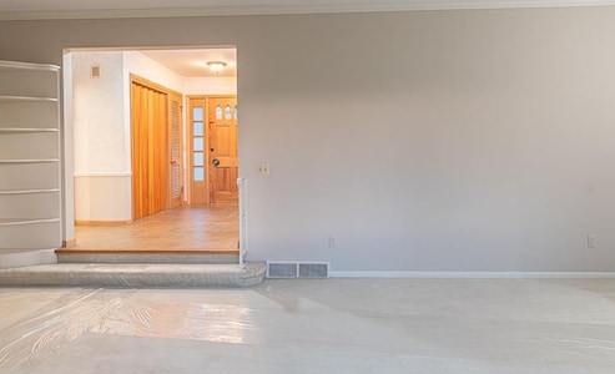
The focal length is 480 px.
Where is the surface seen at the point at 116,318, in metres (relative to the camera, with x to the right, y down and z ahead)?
(-1.45, 1.00, 3.68)

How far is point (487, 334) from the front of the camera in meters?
3.27

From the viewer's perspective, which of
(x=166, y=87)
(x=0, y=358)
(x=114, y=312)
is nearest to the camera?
(x=0, y=358)

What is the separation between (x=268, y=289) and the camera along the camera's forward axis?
4.47 metres

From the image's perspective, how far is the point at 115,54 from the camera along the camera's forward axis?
6.64 metres

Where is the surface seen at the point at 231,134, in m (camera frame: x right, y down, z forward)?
(-1.47, -1.03, 9.33)

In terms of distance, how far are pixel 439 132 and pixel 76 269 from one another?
12.4ft

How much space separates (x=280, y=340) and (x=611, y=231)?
141 inches

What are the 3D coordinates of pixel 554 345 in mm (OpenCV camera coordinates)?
(1564, 1007, 3063)

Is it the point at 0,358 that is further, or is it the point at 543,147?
the point at 543,147

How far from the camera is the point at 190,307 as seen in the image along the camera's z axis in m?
3.94

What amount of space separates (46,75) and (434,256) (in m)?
4.39

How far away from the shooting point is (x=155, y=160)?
7.89 metres

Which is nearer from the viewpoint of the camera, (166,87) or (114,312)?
(114,312)

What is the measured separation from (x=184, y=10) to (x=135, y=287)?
2.75m

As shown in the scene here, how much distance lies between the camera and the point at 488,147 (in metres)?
4.76

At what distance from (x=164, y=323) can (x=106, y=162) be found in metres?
3.91

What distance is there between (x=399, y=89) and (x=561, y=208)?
199 centimetres

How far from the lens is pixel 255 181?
4.92m

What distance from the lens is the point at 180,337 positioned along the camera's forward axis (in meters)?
3.28

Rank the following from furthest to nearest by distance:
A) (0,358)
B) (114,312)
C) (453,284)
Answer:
(453,284)
(114,312)
(0,358)

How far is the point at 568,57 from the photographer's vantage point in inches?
184
